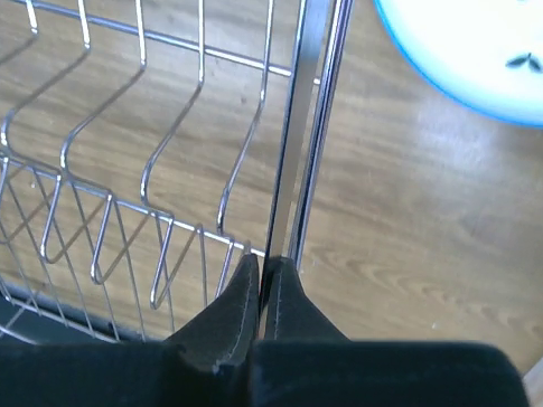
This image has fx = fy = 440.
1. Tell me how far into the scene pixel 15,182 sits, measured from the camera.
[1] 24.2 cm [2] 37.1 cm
2
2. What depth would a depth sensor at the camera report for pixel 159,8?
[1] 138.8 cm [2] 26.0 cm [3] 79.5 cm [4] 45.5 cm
2
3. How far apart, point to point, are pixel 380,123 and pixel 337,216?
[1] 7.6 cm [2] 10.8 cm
1
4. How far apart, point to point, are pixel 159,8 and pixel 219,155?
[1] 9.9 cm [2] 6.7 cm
1
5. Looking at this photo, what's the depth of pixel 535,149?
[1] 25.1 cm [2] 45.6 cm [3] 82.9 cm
1
